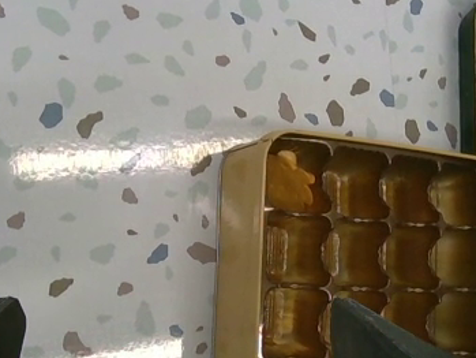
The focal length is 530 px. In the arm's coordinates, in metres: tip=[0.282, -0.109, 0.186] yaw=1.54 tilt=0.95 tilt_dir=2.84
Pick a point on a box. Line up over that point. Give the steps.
Box: at (239, 298)
Spot straight below the gripper: (81, 278)
Error right in the image ≈ 0.084 m
Error up in the image ≈ -0.011 m
Image right, in the arm's axes = (cos(yaw), sin(yaw)) = (cos(1.54), sin(1.54)) = (0.031, 1.000)
Image up, in the arm's axes = (-sin(yaw), cos(yaw)) = (-1.000, 0.031)
Move = error right × image right + error up × image up = 0.084 × (0.031, 1.000) + (-0.011) × (-1.000, 0.031) = (0.014, 0.084) m
Goal = tip + move = (0.282, -0.109) + (0.014, 0.084) = (0.296, -0.025) m
Distance to move = √(0.014² + 0.084²) = 0.085 m
Lined up already (within 0.02 m)? 0.085 ≥ 0.02, so no
